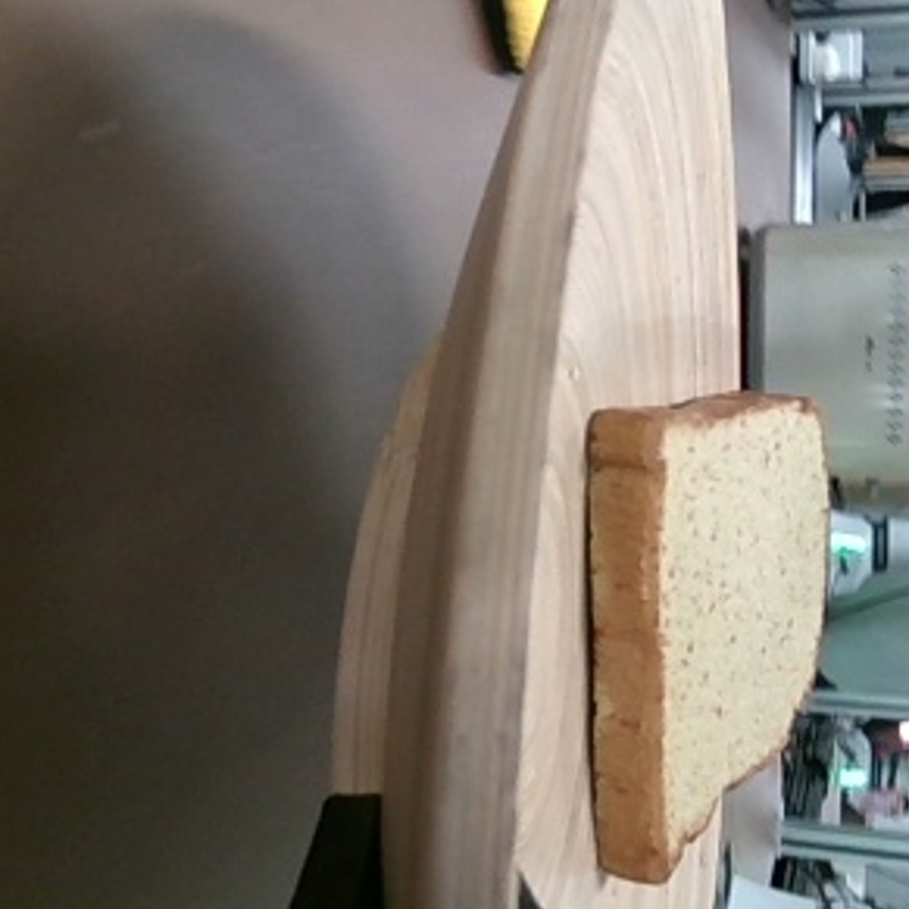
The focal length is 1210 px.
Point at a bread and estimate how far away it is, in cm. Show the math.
Pixel: (710, 491)
Edges: (707, 398), (714, 810)
Size in the image = √((714 − 707)² + (810 − 398)²) = 412 px
Real size ≈ 10.2 cm
Depth = focal length × real size / size in the image = 1210 × 10.2 / 412 = 30.0 cm
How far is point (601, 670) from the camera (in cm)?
27.2
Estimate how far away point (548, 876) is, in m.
0.250
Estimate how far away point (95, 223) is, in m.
0.217
